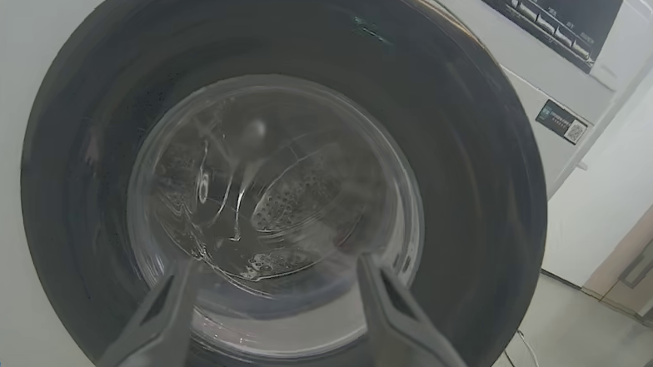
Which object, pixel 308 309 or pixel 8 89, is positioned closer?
pixel 8 89

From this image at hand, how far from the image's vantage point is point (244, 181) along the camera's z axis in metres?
0.440

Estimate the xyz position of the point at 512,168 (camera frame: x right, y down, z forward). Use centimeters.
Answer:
(14.4, -1.1, 34.2)

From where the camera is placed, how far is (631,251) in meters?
2.758

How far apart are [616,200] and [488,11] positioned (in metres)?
2.697

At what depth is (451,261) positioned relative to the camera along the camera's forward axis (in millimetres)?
396

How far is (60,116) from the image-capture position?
1.079 ft

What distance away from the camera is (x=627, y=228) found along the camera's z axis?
2677mm

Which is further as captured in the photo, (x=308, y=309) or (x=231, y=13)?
(x=308, y=309)

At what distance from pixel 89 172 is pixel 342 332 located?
0.320 m

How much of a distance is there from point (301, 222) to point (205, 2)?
0.252 metres

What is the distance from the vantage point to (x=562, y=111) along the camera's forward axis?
0.436 m

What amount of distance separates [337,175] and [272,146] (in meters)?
0.077

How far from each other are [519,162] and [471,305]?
0.428 ft

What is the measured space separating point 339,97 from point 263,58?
0.257 feet

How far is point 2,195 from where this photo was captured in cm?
35.9

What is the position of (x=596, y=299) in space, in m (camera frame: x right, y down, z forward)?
(1.824, 0.791, 2.987)

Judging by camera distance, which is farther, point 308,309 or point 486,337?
point 308,309

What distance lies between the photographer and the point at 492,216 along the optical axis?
1.186 ft

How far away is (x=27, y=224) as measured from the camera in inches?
13.89

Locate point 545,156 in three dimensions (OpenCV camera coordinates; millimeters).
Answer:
(221, -27, 450)
